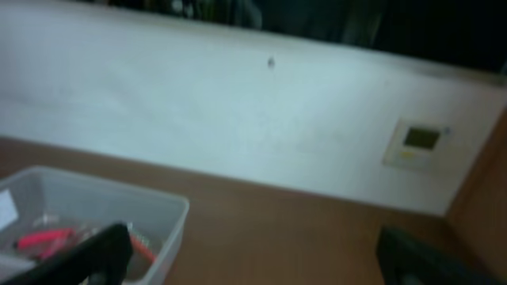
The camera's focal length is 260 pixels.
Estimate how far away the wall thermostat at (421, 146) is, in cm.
65.5
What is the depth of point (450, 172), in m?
0.68
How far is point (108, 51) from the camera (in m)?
0.64
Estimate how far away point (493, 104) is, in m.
0.60
